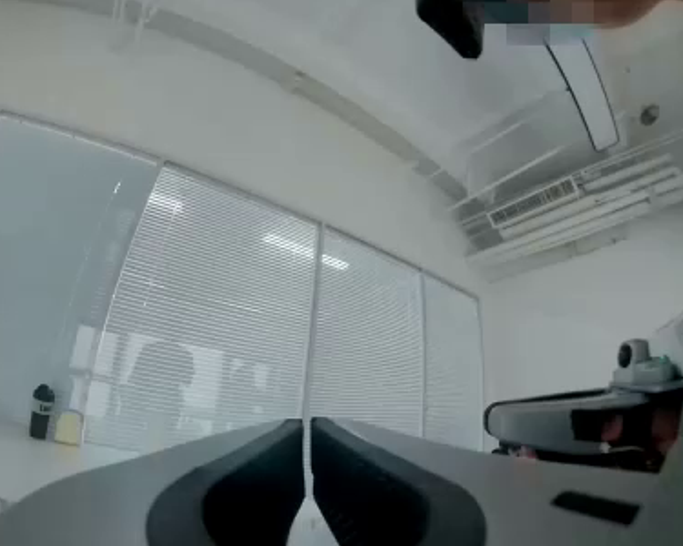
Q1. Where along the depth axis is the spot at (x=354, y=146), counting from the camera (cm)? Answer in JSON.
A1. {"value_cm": 246.1}

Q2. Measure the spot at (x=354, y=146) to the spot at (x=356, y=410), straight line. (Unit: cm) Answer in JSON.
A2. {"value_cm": 221.6}

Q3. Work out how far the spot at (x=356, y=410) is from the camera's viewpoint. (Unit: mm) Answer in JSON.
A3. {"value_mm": 1634}

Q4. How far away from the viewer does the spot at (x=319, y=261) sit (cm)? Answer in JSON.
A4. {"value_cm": 181.8}

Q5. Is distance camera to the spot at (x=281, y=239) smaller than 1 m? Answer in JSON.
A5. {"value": false}

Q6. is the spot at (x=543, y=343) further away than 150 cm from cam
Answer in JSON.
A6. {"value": true}

